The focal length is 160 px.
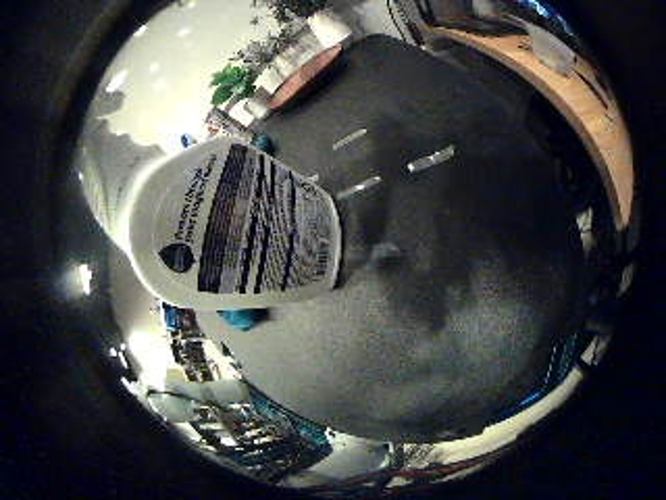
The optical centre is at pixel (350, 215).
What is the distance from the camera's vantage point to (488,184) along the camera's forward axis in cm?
9.7

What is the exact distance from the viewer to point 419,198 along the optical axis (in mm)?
124

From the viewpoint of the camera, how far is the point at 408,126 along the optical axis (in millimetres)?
150

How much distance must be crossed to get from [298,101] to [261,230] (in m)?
0.39

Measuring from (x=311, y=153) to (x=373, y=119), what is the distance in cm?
10.3

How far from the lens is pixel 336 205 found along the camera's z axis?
165mm

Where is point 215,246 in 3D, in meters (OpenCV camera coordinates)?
(-0.065, 0.017, 0.056)

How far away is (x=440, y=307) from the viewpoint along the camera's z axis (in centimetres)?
9.1

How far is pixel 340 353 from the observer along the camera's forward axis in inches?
4.37

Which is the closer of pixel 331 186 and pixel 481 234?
pixel 481 234

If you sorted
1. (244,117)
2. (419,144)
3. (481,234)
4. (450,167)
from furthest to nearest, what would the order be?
(244,117) > (419,144) > (450,167) > (481,234)

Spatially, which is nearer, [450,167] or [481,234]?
[481,234]

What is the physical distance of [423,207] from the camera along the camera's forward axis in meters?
0.12

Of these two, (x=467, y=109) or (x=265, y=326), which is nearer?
(x=467, y=109)

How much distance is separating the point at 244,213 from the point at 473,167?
16.4 cm

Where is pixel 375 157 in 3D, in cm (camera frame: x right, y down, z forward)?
(2.2, -5.6, 15.9)

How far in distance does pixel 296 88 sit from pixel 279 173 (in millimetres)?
412

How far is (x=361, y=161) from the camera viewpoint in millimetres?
167

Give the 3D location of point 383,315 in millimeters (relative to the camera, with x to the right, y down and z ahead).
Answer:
(23, 82, 108)

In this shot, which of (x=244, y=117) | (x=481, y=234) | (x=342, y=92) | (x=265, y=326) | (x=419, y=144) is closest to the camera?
(x=481, y=234)

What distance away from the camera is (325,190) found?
180 mm

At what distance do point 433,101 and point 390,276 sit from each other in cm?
19.0

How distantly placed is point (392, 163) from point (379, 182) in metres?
0.02
